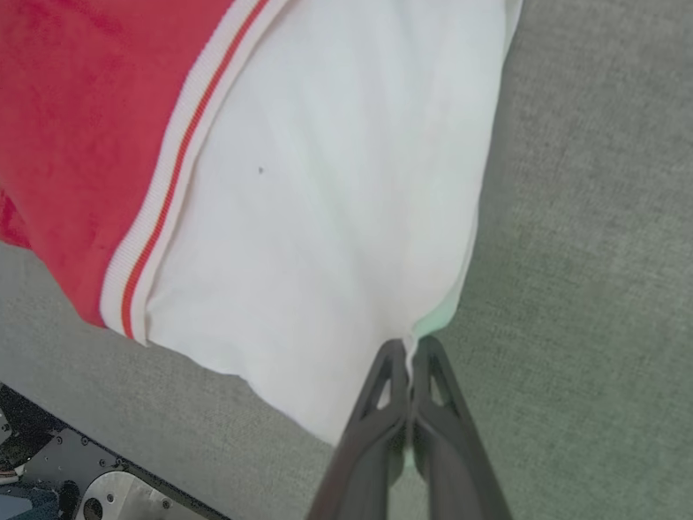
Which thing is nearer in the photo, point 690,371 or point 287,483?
point 690,371

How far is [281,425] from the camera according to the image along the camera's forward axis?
0.160 metres

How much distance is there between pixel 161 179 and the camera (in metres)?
0.144

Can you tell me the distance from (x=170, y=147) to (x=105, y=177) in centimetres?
2.8

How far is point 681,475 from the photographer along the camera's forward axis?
0.112 meters

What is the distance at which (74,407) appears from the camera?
19.7 cm

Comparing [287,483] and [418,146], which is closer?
[418,146]

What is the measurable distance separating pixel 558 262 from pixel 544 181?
0.081ft

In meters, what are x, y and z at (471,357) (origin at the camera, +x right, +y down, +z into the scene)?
(0.039, 0.031, 0.133)

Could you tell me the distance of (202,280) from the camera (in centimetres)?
14.2

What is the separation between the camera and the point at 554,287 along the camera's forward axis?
0.409ft

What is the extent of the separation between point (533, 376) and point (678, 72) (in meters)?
0.098

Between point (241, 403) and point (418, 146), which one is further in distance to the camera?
point (241, 403)

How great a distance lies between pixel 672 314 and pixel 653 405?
2.7 cm

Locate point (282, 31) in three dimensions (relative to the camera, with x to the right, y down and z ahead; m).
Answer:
(-0.017, -0.064, 0.126)

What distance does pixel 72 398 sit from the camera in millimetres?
198

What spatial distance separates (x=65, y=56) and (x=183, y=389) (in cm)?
12.3

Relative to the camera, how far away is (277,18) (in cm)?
12.6

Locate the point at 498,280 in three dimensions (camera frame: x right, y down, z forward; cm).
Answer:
(4.7, 0.6, 13.0)

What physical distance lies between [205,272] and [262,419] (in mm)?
60

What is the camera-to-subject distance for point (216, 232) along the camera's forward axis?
13.9 centimetres
